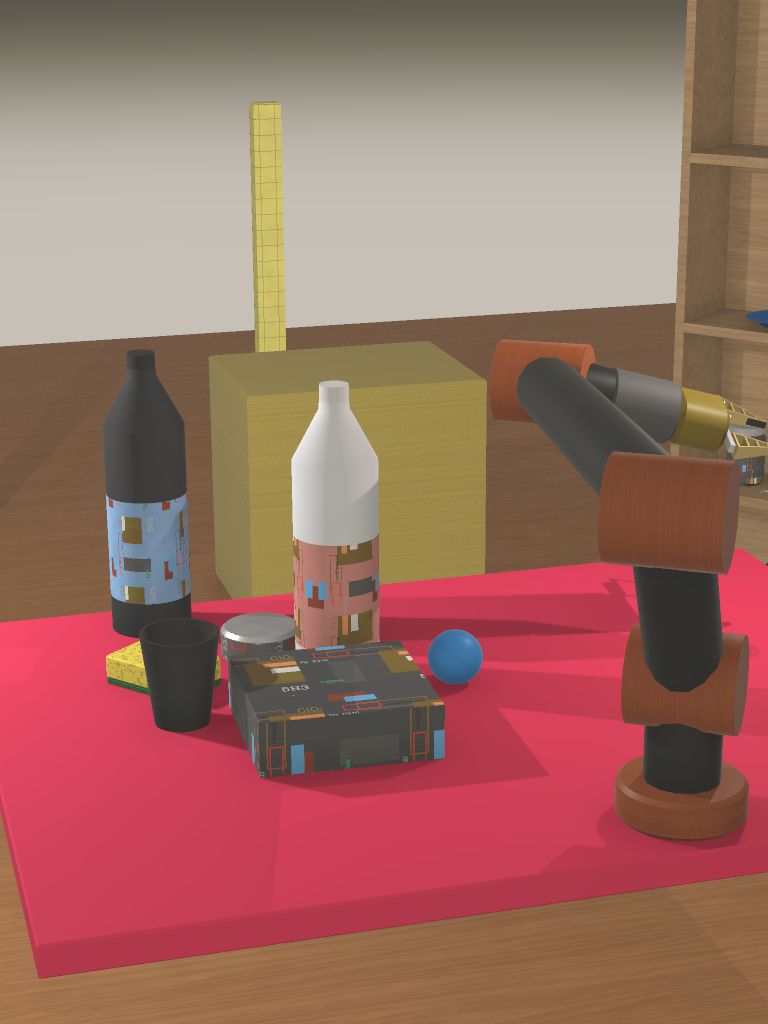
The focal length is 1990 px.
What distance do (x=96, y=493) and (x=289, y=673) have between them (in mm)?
2996

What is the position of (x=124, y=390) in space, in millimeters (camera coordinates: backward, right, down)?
(-2133, -278, -130)

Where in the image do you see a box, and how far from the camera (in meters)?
(335, 708), 1.852 meters

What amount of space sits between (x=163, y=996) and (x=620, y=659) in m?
0.895

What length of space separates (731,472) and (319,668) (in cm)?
56.5

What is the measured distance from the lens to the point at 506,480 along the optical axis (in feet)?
16.232

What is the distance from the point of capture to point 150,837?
5.658ft

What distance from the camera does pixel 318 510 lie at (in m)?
1.989

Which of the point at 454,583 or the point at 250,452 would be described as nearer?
the point at 454,583

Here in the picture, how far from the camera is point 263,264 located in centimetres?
456.1

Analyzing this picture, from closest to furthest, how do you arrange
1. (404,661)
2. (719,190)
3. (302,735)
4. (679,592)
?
(679,592) → (302,735) → (404,661) → (719,190)

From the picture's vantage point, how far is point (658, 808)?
170.5 cm

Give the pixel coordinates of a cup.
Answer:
(180, 671)

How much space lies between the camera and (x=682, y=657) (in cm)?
164.6

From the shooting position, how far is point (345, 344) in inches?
254.14

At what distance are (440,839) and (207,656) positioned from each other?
13.07 inches

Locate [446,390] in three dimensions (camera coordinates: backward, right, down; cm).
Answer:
(-389.4, 12.2, -23.8)

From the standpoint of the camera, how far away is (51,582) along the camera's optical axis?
4.234 meters

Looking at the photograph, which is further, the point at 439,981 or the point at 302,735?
the point at 439,981
